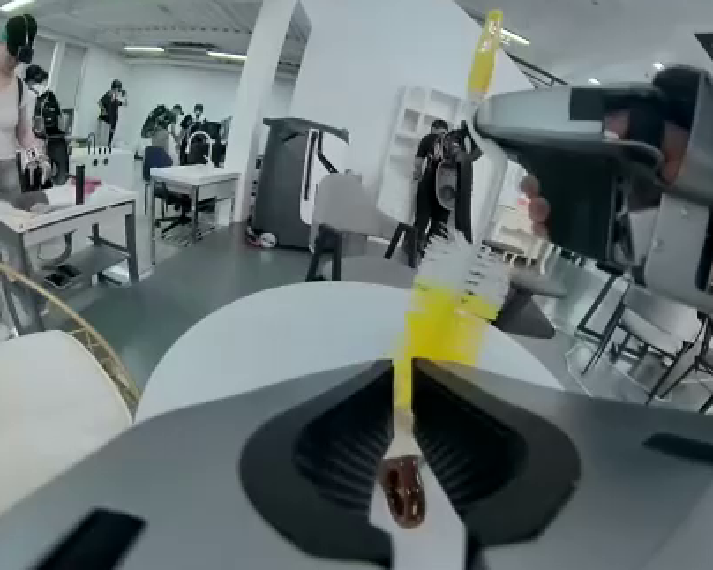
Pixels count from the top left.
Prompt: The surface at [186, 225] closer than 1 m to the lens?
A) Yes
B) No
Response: B

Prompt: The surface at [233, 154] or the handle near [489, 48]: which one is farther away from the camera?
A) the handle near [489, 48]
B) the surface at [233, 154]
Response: B

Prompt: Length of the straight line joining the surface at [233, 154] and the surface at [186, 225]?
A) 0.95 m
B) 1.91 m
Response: A

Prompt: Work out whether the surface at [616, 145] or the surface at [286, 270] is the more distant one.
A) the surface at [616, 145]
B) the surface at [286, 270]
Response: B

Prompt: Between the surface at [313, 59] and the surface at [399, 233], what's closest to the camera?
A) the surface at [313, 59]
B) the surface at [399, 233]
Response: B

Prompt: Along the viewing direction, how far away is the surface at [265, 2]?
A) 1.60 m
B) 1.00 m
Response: A

